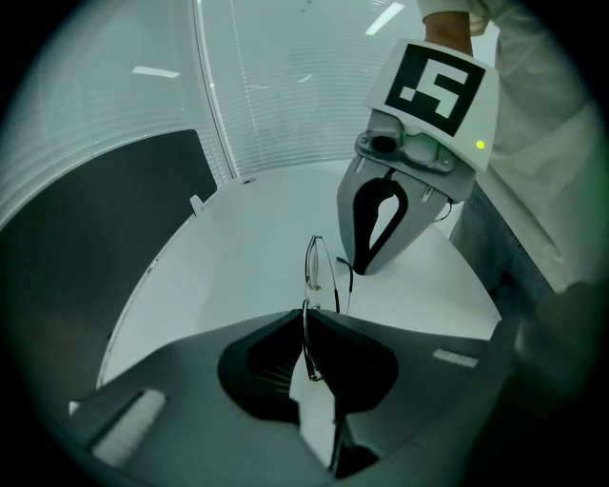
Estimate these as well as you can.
Do you have the tabletop in sight? Write 1 for yes and 0 for no.
1

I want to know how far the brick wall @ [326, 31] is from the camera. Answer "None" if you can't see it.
None

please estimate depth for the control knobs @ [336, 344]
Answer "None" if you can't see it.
None

What depth does the camera see the spot at pixel [329, 257] at?
20.8 cm.

